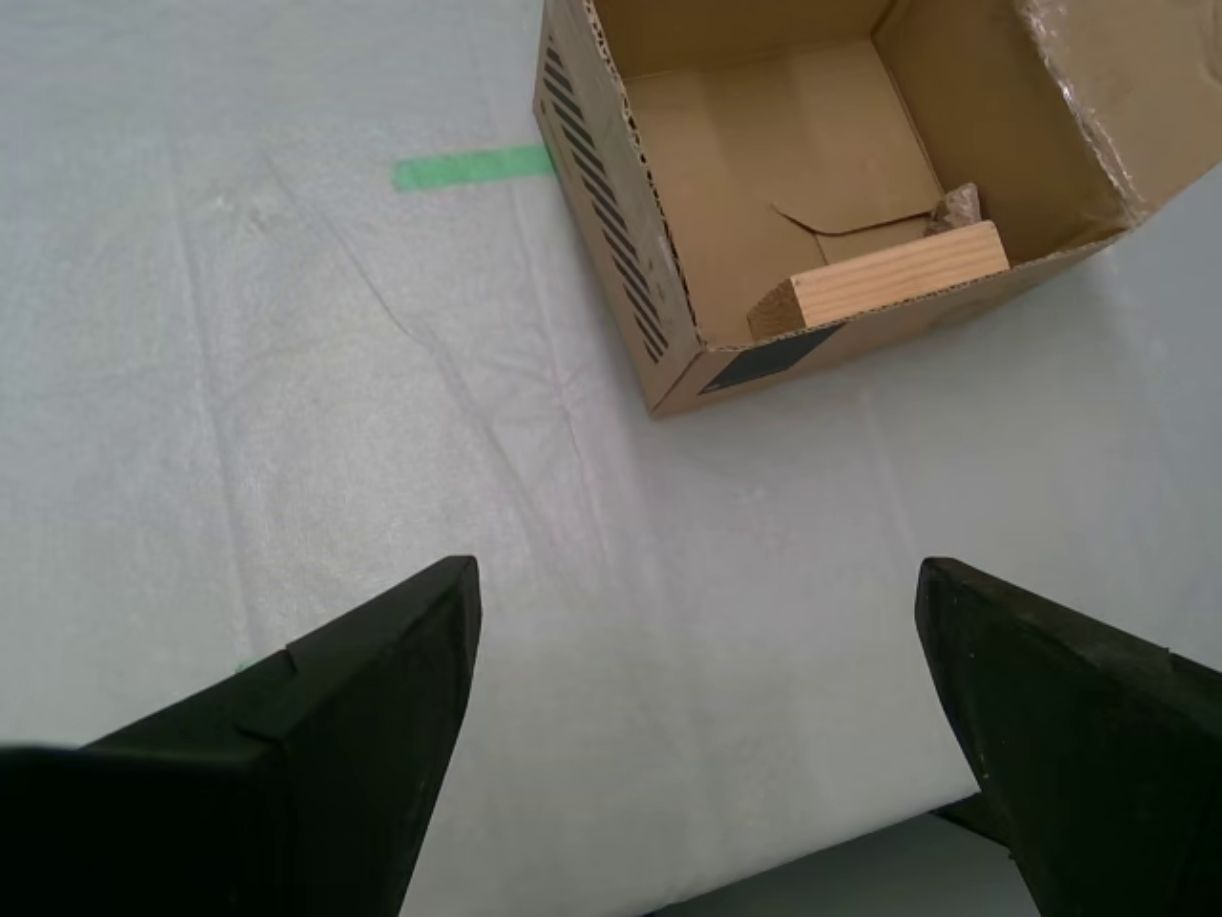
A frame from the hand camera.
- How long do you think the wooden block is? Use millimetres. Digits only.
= 124
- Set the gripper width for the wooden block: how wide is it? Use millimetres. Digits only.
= 24
